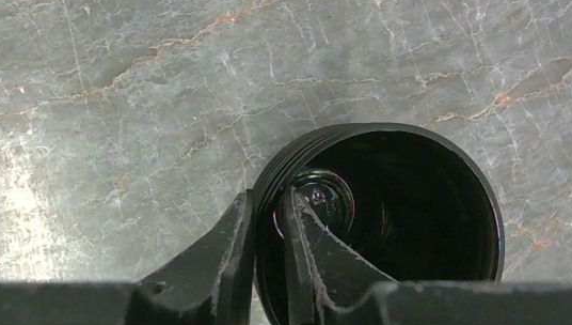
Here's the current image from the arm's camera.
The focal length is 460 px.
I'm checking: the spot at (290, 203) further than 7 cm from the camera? Yes
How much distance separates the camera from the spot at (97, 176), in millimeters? Roughly 261 mm
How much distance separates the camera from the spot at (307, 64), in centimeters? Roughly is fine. Roughly 28 cm
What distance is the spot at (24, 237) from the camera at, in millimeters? Roughly 256 mm
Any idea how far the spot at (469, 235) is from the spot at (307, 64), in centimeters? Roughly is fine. Roughly 14 cm
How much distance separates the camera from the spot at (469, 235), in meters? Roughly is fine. Roughly 0.18 m
